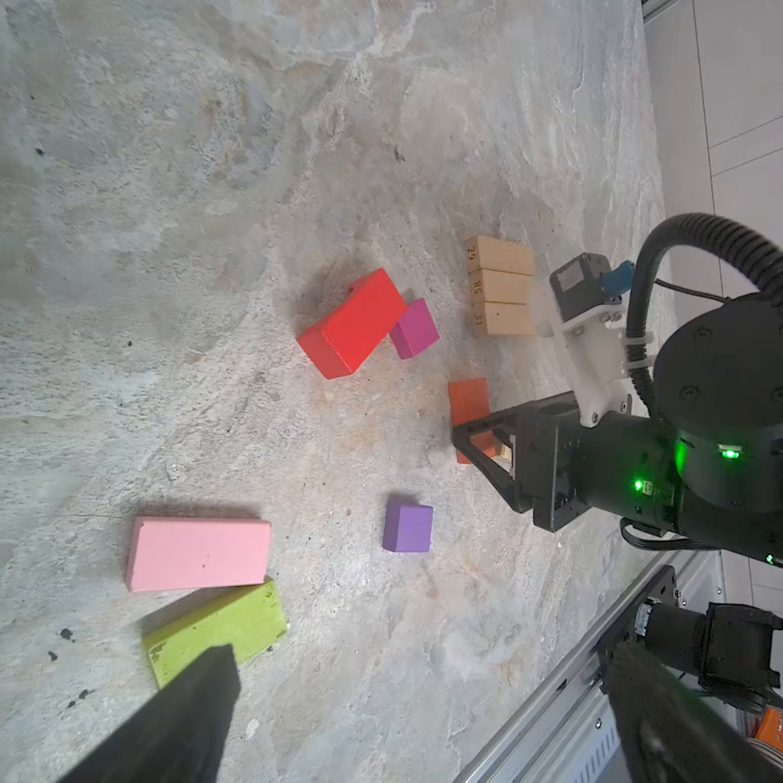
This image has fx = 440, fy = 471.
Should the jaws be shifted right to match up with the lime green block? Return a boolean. False
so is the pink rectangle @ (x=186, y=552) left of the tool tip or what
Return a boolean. True
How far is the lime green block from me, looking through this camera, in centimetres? 21.9
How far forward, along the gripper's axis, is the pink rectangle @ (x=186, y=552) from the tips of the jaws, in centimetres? 9.6
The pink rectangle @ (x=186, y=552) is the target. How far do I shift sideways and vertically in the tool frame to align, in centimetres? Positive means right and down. [-10.8, 5.6]
